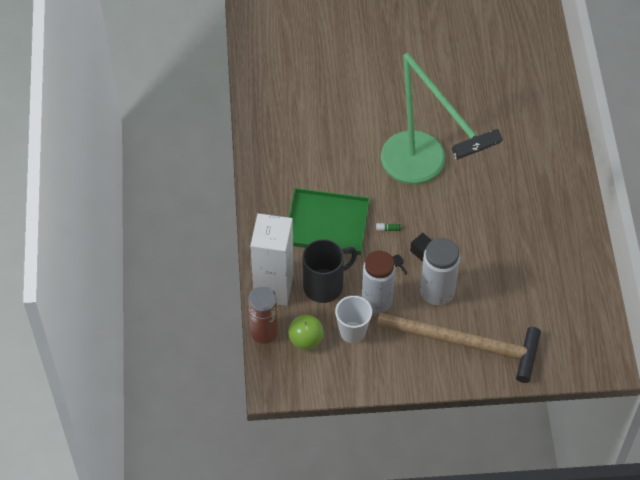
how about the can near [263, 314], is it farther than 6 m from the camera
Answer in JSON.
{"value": false}

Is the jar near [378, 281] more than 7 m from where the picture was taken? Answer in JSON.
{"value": false}

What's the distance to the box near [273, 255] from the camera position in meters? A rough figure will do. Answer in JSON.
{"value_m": 2.9}

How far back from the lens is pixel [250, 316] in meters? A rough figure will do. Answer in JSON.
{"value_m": 2.9}

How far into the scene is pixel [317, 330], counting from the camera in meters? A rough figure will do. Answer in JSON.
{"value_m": 2.9}

